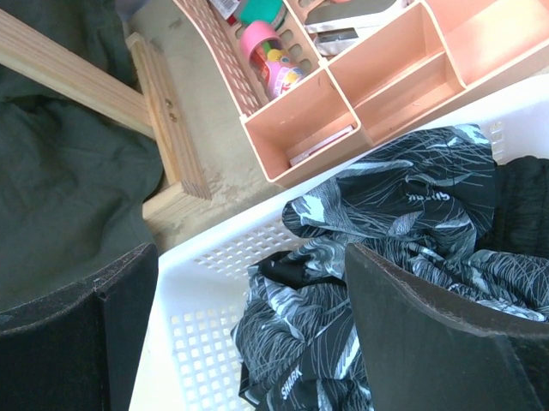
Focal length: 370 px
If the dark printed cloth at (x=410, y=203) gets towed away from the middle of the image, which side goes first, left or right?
right
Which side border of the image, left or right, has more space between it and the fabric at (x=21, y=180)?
right
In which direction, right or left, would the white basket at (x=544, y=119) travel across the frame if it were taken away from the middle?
right
